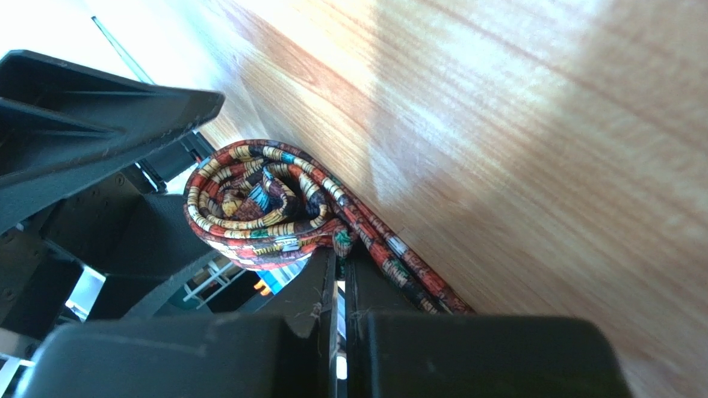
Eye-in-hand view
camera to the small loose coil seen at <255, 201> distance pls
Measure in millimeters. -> Maybe 134 millimeters.
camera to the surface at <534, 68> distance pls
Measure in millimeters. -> Maybe 41 millimeters.
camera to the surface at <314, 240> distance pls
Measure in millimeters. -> Maybe 125 millimeters.
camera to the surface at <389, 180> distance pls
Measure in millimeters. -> Maybe 92 millimeters.
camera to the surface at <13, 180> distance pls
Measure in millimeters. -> Maybe 118 millimeters.
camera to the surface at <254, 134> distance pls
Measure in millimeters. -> Maybe 187 millimeters.
